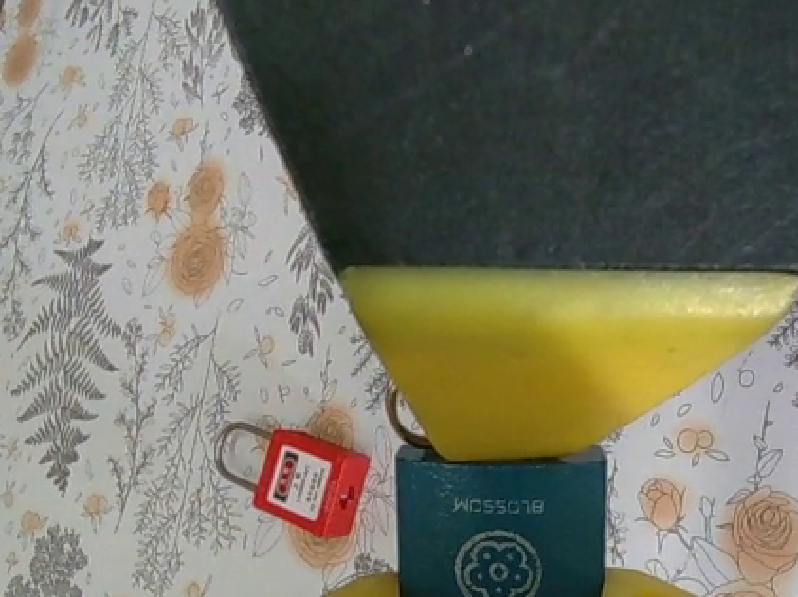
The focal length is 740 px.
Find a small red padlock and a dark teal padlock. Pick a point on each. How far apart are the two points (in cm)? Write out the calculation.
Small red padlock: at (311, 488), depth: about 33.2 cm
Dark teal padlock: at (501, 558), depth: about 8.2 cm
Offset across the image: about 9.0 cm
Depth offset = 33.2 - 8.2 = 25.0 cm
Distance = sqrt(offset across the image^2 + depth offset^2) = sqrt(9.0^2 + 25.0^2) = 26.6 cm
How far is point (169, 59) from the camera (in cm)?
46.1
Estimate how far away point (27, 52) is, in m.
0.535
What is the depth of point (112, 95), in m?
0.481
